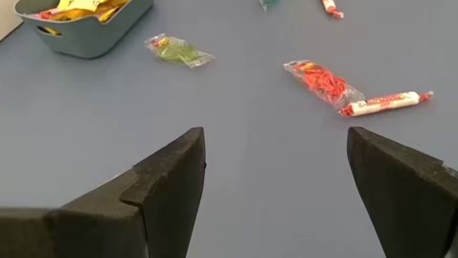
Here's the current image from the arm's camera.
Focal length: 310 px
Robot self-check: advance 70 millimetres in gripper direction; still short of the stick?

yes

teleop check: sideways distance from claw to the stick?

That's 112 millimetres to the right.

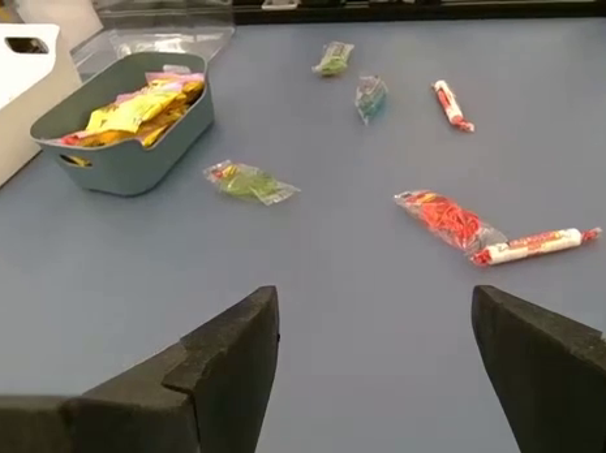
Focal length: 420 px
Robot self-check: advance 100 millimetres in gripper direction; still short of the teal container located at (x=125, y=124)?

yes

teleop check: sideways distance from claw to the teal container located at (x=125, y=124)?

That's 183 millimetres to the left.

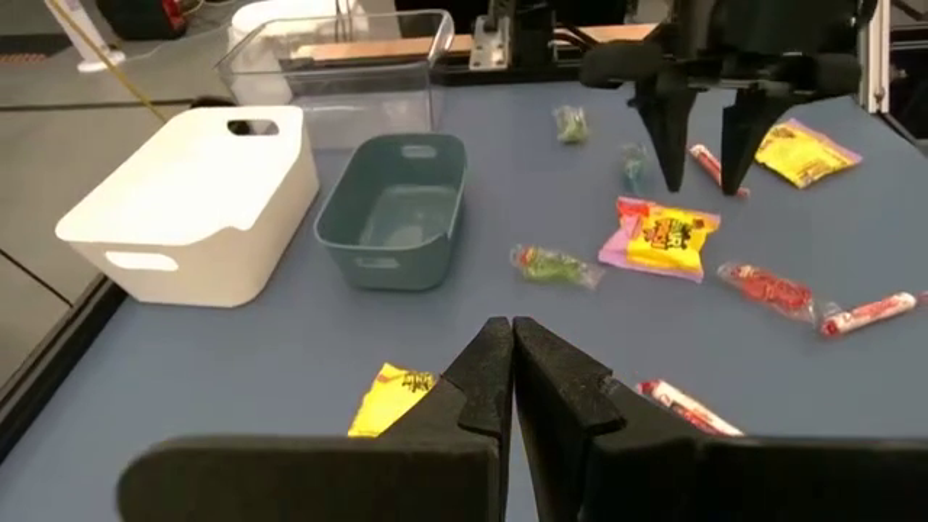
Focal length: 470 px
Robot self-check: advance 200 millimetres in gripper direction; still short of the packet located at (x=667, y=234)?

yes

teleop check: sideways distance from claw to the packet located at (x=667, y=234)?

That's 147 millimetres to the right.

